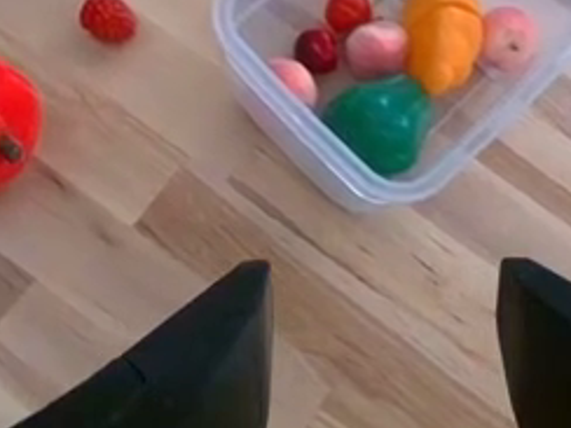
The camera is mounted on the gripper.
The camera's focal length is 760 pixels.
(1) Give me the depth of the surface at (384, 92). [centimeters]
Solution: 35.1 centimeters
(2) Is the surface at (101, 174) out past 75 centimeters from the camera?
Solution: nope
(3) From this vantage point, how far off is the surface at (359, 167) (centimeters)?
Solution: 29.2 centimeters
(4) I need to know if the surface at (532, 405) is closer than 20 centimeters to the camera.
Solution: yep
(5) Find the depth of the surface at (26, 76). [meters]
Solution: 0.372 meters
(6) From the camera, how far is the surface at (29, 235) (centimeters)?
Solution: 35.3 centimeters
